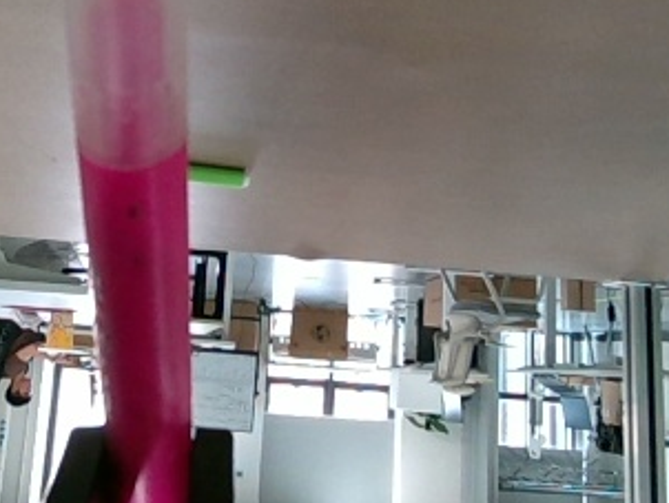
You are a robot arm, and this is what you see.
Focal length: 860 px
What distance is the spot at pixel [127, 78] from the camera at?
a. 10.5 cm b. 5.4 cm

a. 10.5 cm

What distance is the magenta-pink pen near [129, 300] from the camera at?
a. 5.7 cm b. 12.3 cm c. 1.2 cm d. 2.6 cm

b. 12.3 cm

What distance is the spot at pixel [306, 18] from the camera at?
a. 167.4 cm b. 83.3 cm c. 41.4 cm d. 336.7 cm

c. 41.4 cm

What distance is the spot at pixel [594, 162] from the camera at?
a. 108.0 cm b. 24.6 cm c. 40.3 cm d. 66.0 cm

d. 66.0 cm

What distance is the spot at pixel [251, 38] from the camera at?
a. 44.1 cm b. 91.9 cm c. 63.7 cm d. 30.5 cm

a. 44.1 cm

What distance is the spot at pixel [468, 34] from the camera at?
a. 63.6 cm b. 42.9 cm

b. 42.9 cm

